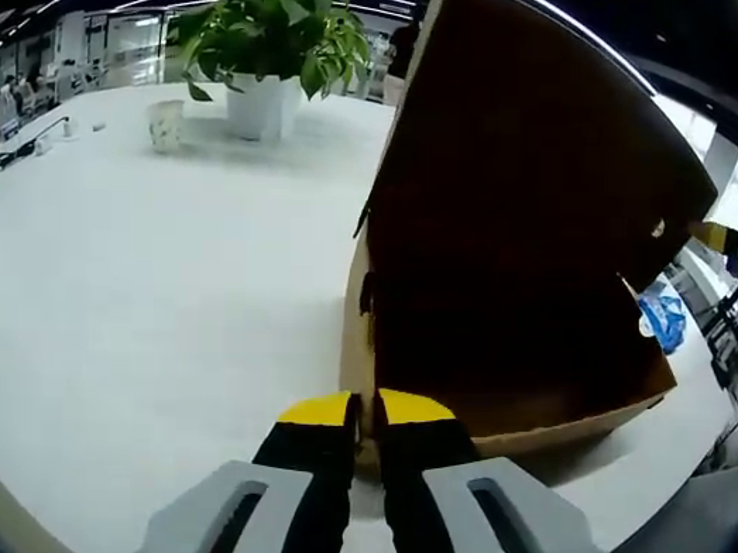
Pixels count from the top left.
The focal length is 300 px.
Between the box @ [498, 411] and the plant @ [273, 34], which is further from where the shot was taken?
the plant
how far between the point at [346, 148] and the point at [336, 130]
(Unit: cm)
approximately 11.4 cm
how far between the plant @ [273, 34] and the table @ [117, 263]
(Unit: cm)
approximately 35.9 cm
Could you work out the distance between the point at [148, 178] and the box @ [498, 411] (cm)?
approximately 49.8 cm
How far back from the lens is the table @ [117, 263] (cm)?
approximately 21.9 cm
How much distance separates the camera from the point at [336, 130] (cm)?
approximately 59.5 cm
For this image, determine the depth of the point at [433, 416]. (Unit: cm)
approximately 8.7 cm
Of the point at [148, 178] and the point at [508, 425], which has the smaller depth?
the point at [508, 425]
